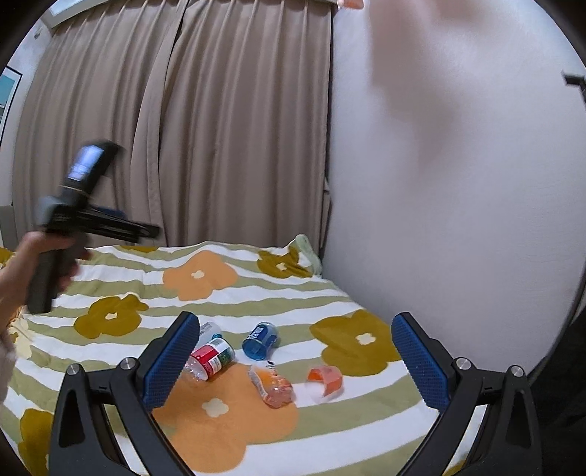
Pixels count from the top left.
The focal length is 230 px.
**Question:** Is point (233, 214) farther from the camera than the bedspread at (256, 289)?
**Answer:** Yep

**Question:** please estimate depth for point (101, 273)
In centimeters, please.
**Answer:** 62 cm

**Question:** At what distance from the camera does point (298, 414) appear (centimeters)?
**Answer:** 30 cm

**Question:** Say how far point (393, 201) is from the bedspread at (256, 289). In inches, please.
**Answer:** 22 in

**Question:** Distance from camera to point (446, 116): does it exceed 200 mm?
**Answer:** Yep

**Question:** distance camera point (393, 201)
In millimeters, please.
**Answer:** 759 mm

